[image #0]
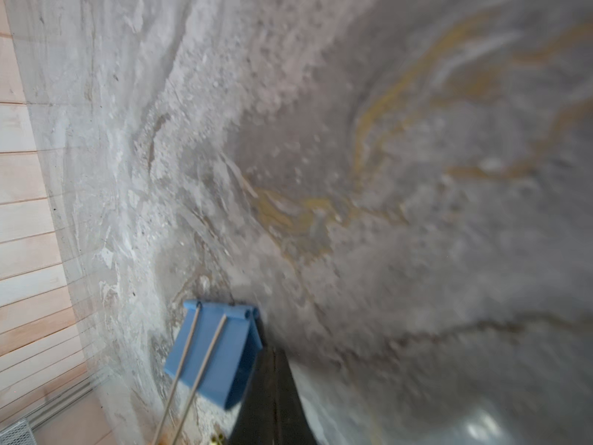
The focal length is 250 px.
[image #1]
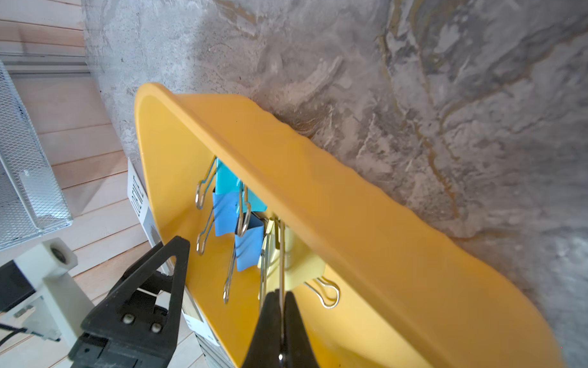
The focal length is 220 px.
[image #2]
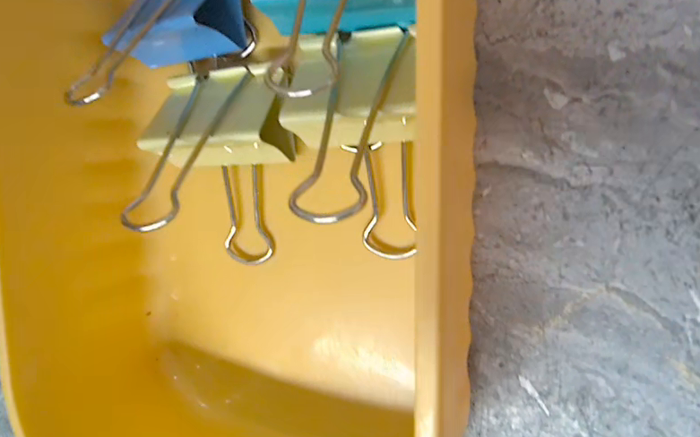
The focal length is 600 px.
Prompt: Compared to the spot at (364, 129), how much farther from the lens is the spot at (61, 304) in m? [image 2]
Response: 0.045

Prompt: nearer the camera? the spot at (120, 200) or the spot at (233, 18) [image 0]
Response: spot at (233, 18)

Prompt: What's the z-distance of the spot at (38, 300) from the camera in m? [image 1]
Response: 0.168

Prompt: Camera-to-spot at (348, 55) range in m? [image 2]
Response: 0.190

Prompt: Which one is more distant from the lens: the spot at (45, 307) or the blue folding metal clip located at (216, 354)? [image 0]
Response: spot at (45, 307)

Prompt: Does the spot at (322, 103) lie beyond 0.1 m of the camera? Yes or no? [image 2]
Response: yes

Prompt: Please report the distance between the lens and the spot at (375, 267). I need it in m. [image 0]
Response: 0.068

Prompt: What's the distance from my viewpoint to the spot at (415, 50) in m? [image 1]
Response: 0.087

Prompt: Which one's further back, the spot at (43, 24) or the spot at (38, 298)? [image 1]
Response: spot at (43, 24)

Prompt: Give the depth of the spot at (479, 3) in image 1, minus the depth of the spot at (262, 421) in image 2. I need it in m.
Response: -0.170

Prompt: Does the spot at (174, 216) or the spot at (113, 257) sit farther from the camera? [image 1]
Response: spot at (113, 257)

